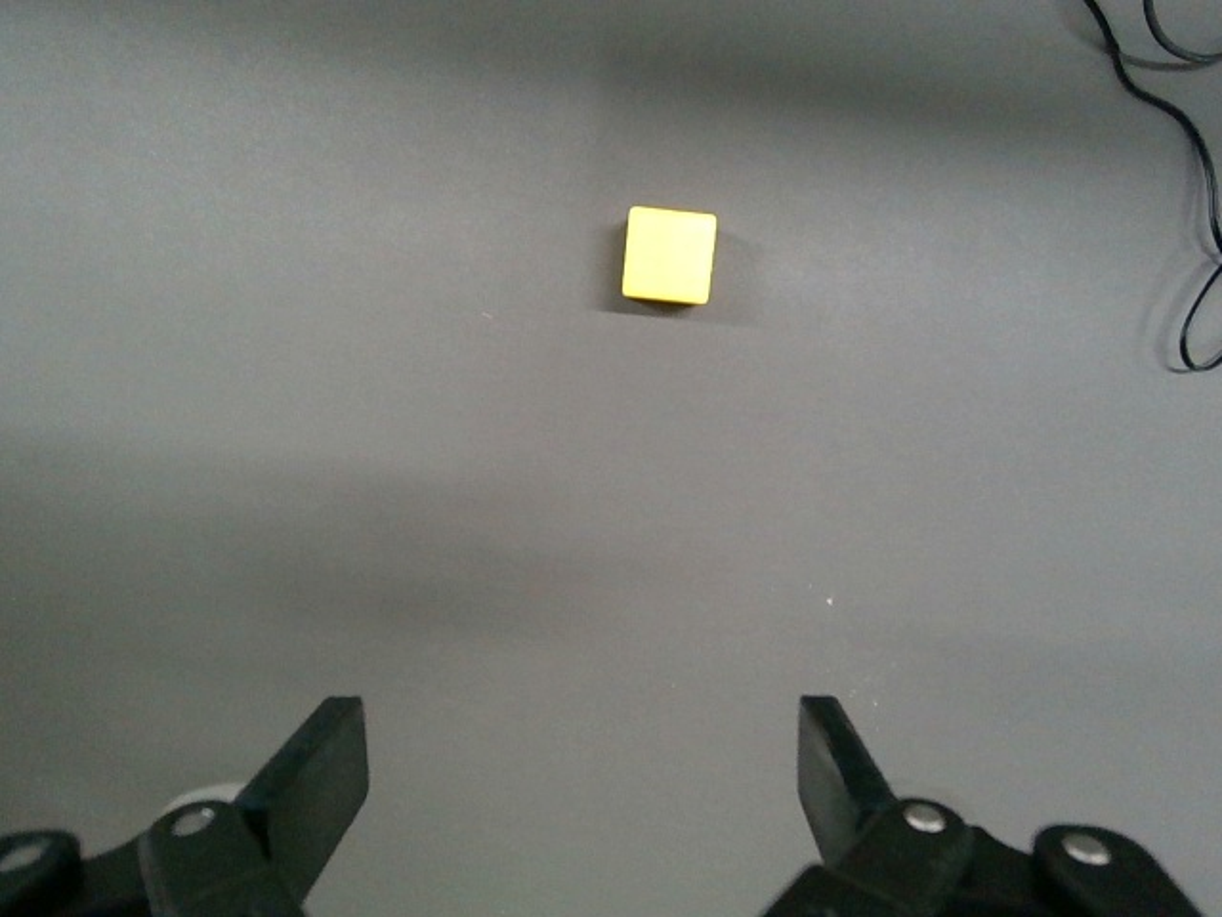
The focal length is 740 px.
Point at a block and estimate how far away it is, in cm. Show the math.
Location: (669, 255)
Edges: (663, 305), (673, 208)
Size in pixels = sqrt((673 - 663)^2 + (305 - 208)^2) = 98 px
Physical size: about 5.4 cm
Distance from the camera = focal length * physical size / size in pixels = 740 * 5.4 / 98 = 40.8 cm
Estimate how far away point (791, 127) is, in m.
0.453
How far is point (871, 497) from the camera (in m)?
0.497
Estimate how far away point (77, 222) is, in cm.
47.2
